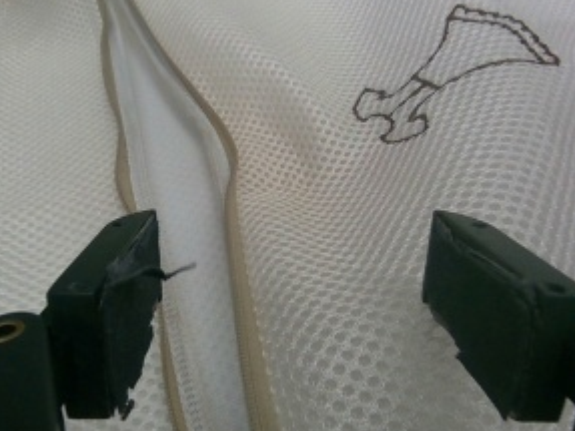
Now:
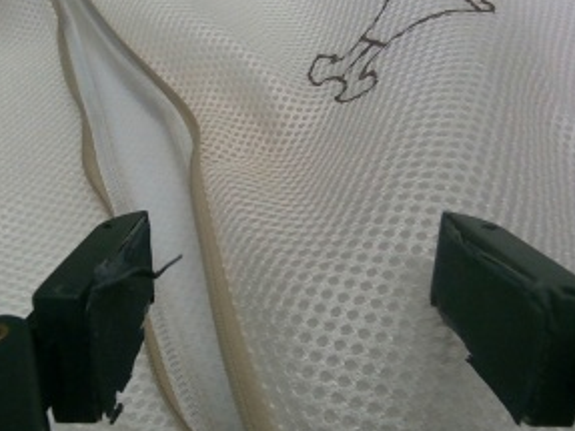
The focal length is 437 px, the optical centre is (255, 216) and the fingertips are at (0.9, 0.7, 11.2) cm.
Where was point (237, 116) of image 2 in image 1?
[277, 144]
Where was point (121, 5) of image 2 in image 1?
[168, 16]
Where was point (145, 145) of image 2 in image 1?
[180, 164]
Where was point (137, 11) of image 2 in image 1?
[184, 24]
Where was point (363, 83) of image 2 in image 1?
[413, 125]
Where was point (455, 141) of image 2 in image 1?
[512, 206]
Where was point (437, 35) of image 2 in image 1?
[497, 85]
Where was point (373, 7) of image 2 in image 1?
[428, 45]
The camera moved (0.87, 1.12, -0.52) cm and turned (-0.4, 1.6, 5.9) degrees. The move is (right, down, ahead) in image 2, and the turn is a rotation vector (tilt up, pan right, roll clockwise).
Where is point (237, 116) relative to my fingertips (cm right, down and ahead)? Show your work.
Match in image 1: (277, 144)
Lens distortion: small
With the camera's turn undone = (277, 144) rotated by (0.4, -1.6, -5.9) degrees = (257, 140)
Parallax in y = 140 - 116 = 24 px
Pixels from centre = 140 - 216 = -76 px
Depth = (focal length × move down - pixels from centre × move ahead) / parallax = (437 × 1.12 - (-76) × (-0.52)) / 24 = (489.44 - 39.52) / 24 = 449.92 / 24 = 18.7 cm
Right of the camera = (x - centre x) × depth / focal length = (237 - 255) × 18.7 / 437 = -0.8 cm
Down from the camera = (y - centre y) × depth / focal length = (116 - 216) × 18.7 / 437 = -4.3 cm
Offset = (right, down, depth) - fingertips = (-0.8, -4.3, 18.7) - (0.9, 0.7, 11.2) = (-1.7, -5.0, 7.5) cm
Between the fingers? no
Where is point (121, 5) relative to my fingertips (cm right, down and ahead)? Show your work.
Match in image 1: (168, 16)
Lens distortion: small
With the camera's turn undone = (168, 16) rotated by (0.4, -1.6, -5.9) degrees = (134, 22)
Parallax in y = 22 - 5 = 17 px
Pixels from centre = 22 - 216 = -194 px
Depth = (focal length × move down - pixels from centre × move ahead) / parallax = (437 × 1.12 - (-194) × (-0.52)) / 17 = (489.44 - 100.88) / 17 = 388.56 / 17 = 22.9 cm
Right of the camera = (x - centre x) × depth / focal length = (121 - 255) × 22.9 / 437 = -7.0 cm
Down from the camera = (y - centre y) × depth / focal length = (5 - 216) × 22.9 / 437 = -11.1 cm
Offset = (right, down, depth) - fingertips = (-7.0, -11.1, 22.9) - (0.9, 0.7, 11.2) = (-7.9, -11.8, 11.7) cm
Between the fingers? no
